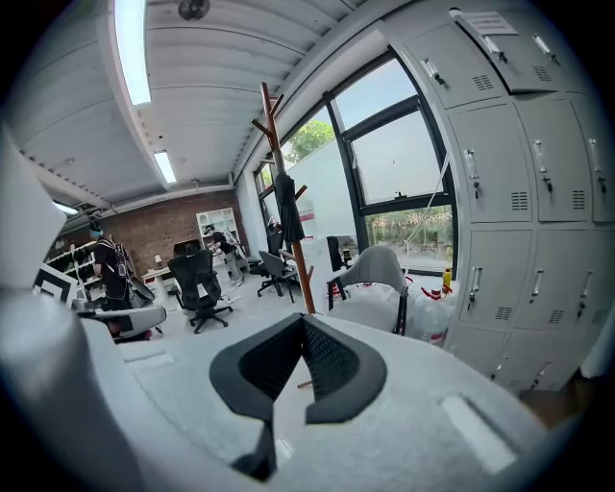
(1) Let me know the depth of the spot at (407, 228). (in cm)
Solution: Approximately 120.4 centimetres.
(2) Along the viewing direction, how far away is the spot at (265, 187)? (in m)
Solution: Approximately 3.243 metres.
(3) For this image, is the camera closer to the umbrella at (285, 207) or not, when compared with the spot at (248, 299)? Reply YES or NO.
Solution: YES.
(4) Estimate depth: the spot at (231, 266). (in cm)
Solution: Approximately 310.7 centimetres.
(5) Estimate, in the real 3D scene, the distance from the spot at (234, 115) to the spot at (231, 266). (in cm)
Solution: Approximately 292.4 centimetres.
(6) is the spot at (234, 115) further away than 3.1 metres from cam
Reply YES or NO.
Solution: NO.
